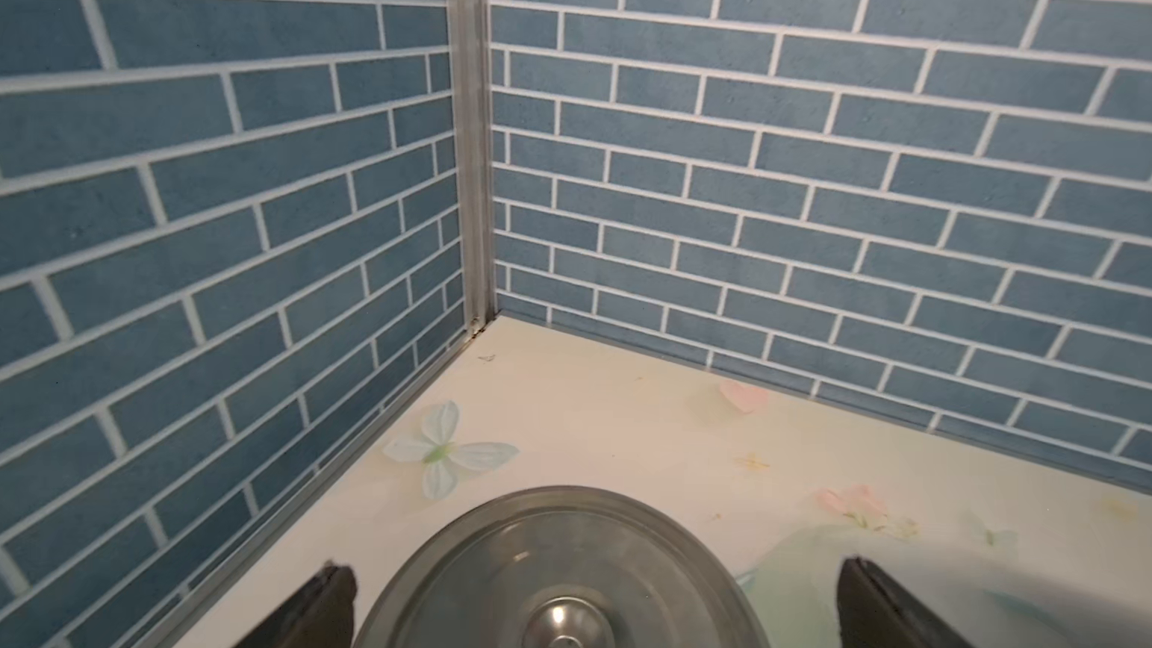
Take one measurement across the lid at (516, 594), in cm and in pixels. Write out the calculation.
Actual size ~ 25.2 cm
Edges: (381, 594), (741, 594)
Size in pixels = 741 - 381 = 360 px
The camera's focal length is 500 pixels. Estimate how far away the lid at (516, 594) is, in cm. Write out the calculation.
Depth = focal length * actual size / size in pixels = 500 * 25.2 / 360 = 35.0 cm
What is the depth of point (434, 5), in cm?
48.2
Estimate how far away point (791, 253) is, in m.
0.527
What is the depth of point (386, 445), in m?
0.467
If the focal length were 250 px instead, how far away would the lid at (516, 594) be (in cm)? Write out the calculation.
Depth = focal length * actual size / size in pixels = 250 * 25.2 / 360 = 17.5 cm
